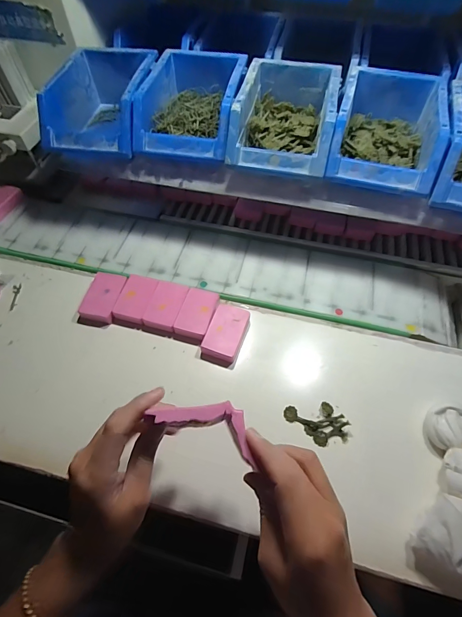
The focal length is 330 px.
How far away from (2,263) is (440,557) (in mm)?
636

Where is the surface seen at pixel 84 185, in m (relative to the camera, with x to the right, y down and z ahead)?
(-0.277, -0.233, 0.627)

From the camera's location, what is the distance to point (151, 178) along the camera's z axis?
1.486ft

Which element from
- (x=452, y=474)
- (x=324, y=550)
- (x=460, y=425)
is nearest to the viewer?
(x=324, y=550)

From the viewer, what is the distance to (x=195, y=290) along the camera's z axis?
457 mm

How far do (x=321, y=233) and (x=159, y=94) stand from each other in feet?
1.018

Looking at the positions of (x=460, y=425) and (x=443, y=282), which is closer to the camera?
(x=460, y=425)

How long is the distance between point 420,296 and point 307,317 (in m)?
0.165

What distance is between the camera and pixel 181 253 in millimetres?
507

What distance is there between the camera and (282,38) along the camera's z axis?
503 mm

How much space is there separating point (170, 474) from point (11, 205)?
0.502 meters

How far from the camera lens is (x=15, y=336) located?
444mm

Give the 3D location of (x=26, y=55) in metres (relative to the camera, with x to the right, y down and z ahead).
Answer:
(-0.326, -0.402, 0.528)

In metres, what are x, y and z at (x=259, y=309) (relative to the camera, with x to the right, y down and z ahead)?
(0.040, 0.002, 0.464)

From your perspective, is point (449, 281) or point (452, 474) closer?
point (452, 474)

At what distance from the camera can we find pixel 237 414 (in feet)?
0.881

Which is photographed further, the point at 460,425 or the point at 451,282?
the point at 451,282

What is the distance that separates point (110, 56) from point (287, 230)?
37.0cm

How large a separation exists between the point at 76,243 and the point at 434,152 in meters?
0.502

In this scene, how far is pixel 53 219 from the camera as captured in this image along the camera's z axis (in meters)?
0.551

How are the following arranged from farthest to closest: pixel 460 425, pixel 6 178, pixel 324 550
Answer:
1. pixel 6 178
2. pixel 460 425
3. pixel 324 550

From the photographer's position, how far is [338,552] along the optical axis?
221 millimetres

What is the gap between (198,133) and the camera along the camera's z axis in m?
0.454
